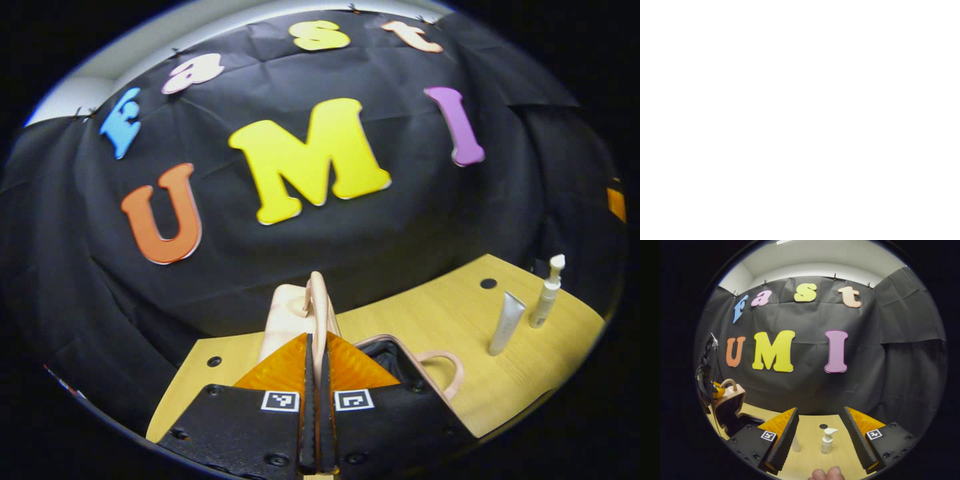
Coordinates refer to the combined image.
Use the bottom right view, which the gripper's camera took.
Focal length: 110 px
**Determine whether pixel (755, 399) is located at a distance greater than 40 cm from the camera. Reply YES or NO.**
YES

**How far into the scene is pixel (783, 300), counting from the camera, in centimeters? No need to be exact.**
78

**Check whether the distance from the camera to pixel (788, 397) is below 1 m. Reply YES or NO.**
YES

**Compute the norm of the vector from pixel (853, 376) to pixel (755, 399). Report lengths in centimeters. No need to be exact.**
79

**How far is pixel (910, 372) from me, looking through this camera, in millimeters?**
414

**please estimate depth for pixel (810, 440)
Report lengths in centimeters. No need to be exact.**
39

